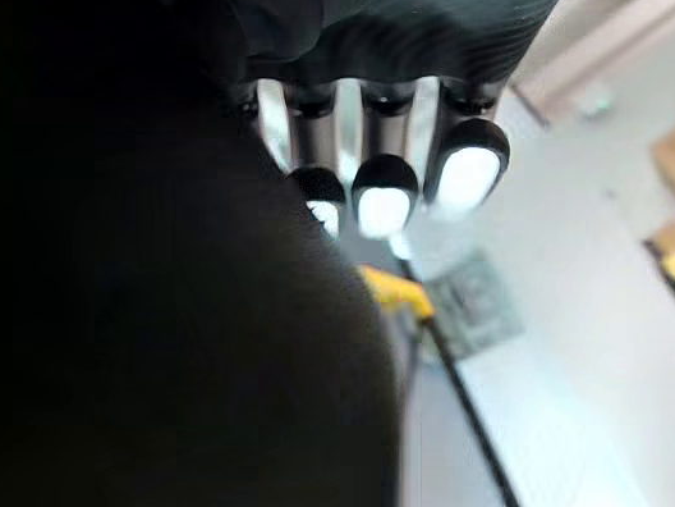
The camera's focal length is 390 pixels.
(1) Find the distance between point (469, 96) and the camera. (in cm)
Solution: 9.9
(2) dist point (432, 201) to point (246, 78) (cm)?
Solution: 6.8
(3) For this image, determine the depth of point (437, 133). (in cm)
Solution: 11.0
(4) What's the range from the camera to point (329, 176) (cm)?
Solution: 11.3
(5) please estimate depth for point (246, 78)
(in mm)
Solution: 70
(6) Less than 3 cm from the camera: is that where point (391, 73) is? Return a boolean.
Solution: false
